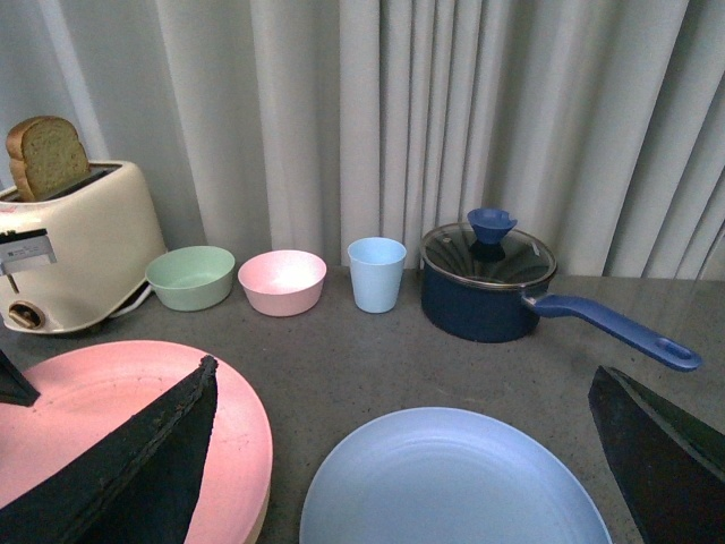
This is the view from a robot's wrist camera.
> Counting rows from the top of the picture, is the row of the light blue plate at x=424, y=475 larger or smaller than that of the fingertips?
larger
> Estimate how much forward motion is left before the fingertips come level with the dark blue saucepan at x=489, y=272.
38 cm
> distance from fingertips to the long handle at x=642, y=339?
40 cm
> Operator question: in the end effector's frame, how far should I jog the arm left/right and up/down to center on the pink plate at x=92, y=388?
26 cm left; 23 cm down
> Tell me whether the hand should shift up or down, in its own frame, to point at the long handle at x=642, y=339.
down
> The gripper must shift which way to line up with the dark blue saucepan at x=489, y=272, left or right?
right
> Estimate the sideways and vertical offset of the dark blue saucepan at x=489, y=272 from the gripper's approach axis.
14 cm right; 19 cm down
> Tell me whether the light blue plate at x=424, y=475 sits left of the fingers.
no
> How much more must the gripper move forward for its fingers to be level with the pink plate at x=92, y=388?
23 cm
